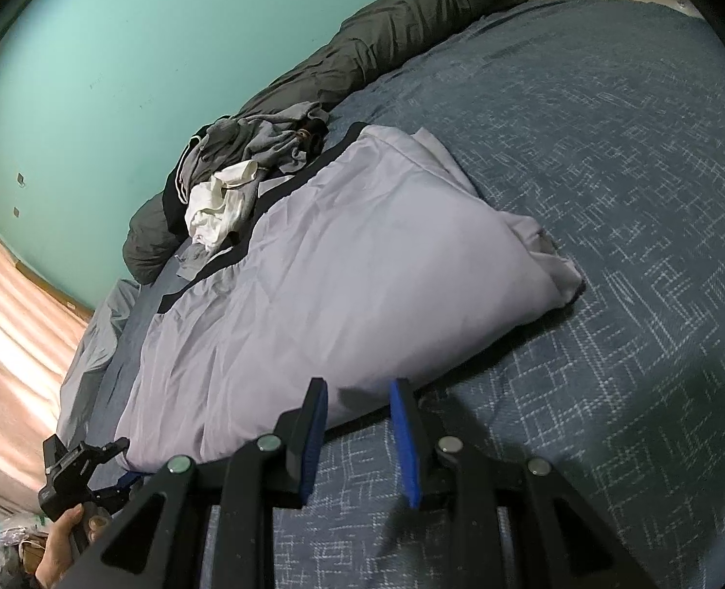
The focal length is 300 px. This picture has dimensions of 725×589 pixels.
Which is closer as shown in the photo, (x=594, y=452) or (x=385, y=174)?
(x=594, y=452)

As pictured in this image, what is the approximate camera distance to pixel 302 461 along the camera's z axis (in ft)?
0.235

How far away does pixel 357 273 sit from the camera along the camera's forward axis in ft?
0.524

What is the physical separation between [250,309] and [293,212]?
0.128 m

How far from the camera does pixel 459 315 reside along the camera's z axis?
118 mm

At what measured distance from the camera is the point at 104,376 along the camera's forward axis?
856 millimetres

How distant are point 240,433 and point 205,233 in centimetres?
48.4

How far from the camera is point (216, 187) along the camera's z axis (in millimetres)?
530

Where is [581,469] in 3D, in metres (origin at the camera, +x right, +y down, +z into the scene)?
(0.083, 0.063, 0.075)

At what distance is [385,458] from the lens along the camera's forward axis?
5.14 inches

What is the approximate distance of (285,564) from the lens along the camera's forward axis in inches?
4.54

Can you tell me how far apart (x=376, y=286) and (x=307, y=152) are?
1.569 ft

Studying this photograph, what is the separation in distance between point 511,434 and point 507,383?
23 mm

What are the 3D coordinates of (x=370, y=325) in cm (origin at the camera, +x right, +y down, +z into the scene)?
(0.4, 1.4, 13.7)

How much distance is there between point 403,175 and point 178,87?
4.126ft

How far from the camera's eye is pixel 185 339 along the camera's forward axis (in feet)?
0.982

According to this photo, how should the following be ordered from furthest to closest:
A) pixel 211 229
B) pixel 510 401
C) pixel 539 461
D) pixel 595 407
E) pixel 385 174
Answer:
pixel 211 229
pixel 385 174
pixel 510 401
pixel 595 407
pixel 539 461

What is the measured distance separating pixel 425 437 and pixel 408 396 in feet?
0.076

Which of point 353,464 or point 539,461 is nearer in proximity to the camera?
point 539,461

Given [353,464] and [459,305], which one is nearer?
[459,305]

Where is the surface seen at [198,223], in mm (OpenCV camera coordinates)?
(-335, -150, 540)

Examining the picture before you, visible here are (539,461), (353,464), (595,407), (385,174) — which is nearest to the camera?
(539,461)

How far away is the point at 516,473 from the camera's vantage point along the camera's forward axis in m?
0.065
